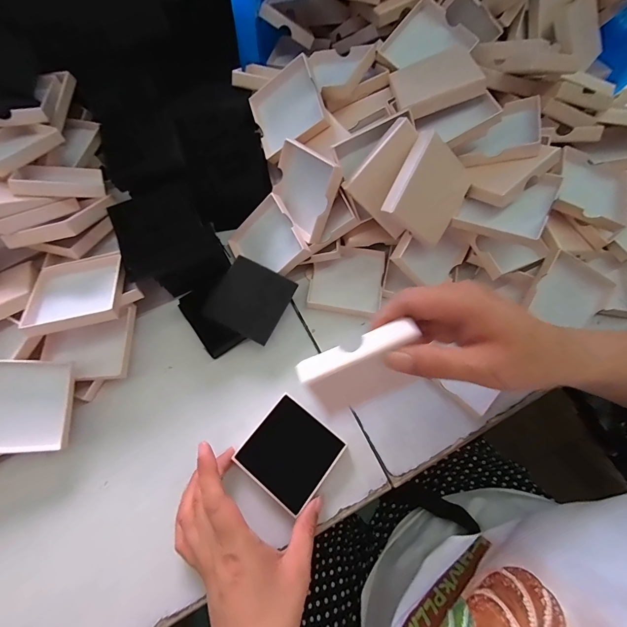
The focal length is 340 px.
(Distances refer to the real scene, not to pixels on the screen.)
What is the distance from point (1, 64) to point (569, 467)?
1.000 m

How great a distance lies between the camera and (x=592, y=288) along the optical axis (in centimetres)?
36.5

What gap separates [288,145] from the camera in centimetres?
34.6

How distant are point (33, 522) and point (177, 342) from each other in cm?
18.6

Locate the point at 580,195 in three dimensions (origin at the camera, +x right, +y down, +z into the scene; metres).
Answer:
(0.330, -0.145, 0.418)

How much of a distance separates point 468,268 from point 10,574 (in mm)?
512

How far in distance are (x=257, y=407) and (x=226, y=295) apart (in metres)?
0.114

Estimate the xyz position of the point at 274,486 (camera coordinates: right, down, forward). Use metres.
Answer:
(-0.034, 0.151, 0.294)

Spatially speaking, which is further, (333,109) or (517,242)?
(333,109)

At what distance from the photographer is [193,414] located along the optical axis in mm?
324

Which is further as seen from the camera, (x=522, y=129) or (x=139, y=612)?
(x=522, y=129)

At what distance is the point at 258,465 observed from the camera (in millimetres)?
302

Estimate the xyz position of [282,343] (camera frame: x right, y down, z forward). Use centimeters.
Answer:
(-3.3, 3.2, 35.8)

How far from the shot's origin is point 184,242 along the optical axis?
33.3cm

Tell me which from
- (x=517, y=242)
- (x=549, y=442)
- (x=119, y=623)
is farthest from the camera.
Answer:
(x=549, y=442)

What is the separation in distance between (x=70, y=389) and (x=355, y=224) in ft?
1.005

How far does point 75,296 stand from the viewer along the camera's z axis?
1.033 feet

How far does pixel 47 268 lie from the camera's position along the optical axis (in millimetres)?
320

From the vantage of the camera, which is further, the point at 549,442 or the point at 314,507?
the point at 549,442

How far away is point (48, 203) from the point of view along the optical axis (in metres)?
0.324

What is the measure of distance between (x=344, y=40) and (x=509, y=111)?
261mm

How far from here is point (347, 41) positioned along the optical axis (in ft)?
1.561

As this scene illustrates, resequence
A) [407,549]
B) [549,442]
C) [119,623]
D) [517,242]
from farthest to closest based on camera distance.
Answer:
[549,442] > [407,549] > [517,242] > [119,623]
